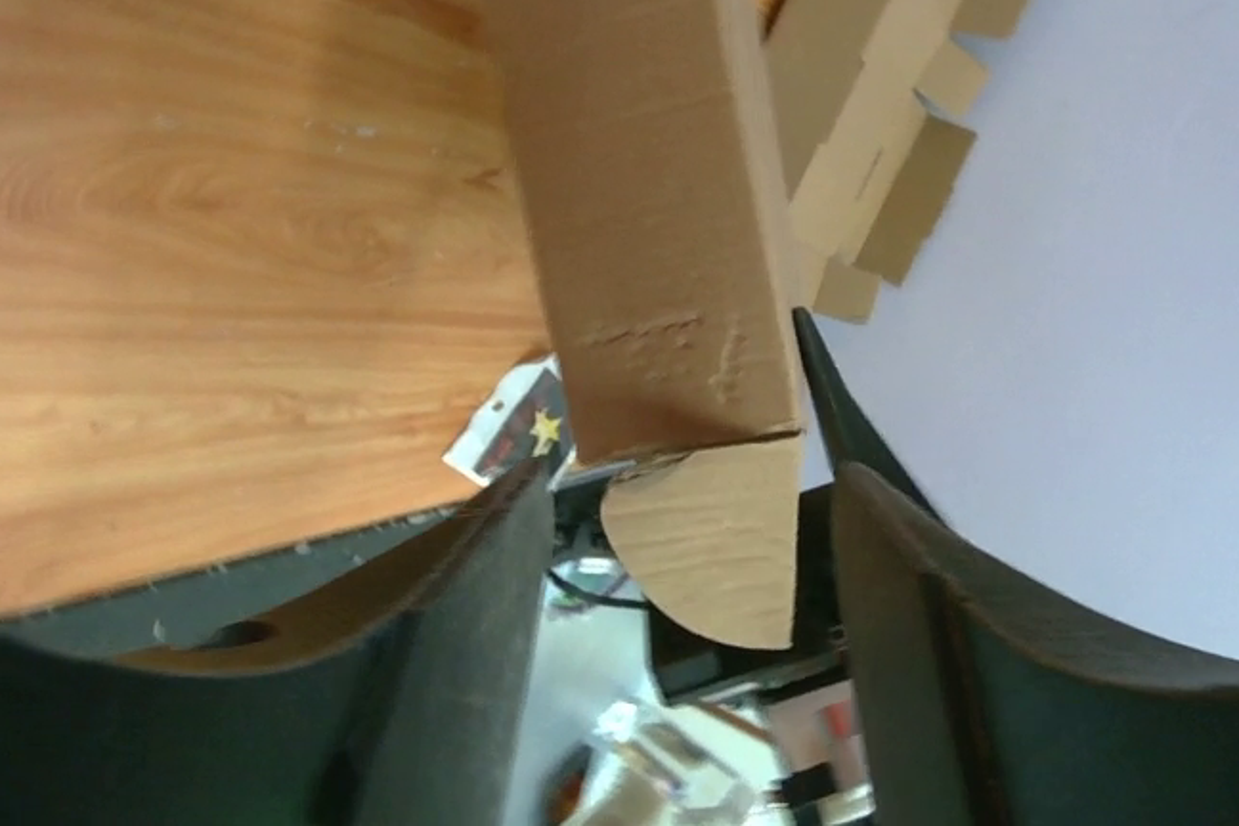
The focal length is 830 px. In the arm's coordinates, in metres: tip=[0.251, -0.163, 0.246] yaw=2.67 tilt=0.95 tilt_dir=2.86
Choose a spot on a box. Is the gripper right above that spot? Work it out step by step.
Box: pixel (624, 23)
Where the gripper would land: (62, 114)
Gap right in the image ≈ 0.069 m
Gap up in the image ≈ 0.045 m
Image right, in the arm's axes = (cos(yaw), sin(yaw)) = (cos(2.67), sin(2.67)) = (-0.891, 0.454)
Image up, in the arm's axes = (-sin(yaw), cos(yaw)) = (-0.454, -0.891)
Move = gap right × image right + gap up × image up = 0.069 × (-0.891, 0.454) + 0.045 × (-0.454, -0.891) = (-0.082, -0.009) m
New position = tip + move = (0.251, -0.163) + (-0.082, -0.009) = (0.169, -0.172) m
Length of the move = √((-0.082)² + (-0.009)²) = 0.082 m
Lined up (within 0.02 m)? 0.082 ≥ 0.02, so no
